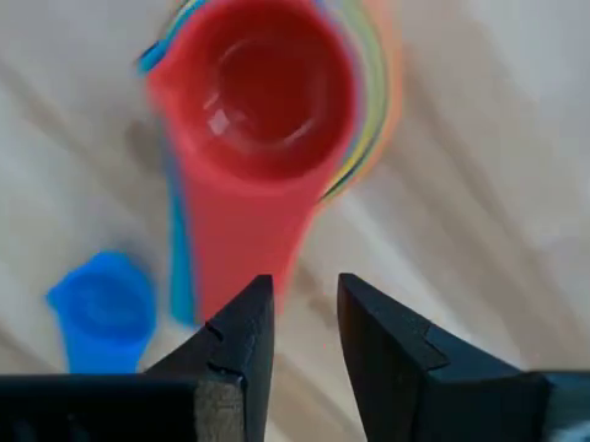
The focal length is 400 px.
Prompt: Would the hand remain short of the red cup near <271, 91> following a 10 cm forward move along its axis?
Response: No

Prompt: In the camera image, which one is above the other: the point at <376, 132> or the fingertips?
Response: The point at <376, 132>

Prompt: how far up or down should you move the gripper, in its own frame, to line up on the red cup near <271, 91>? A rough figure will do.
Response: 5 cm up

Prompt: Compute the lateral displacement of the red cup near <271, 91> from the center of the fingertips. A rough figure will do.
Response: 1 cm to the left

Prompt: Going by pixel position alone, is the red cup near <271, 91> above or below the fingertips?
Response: Above

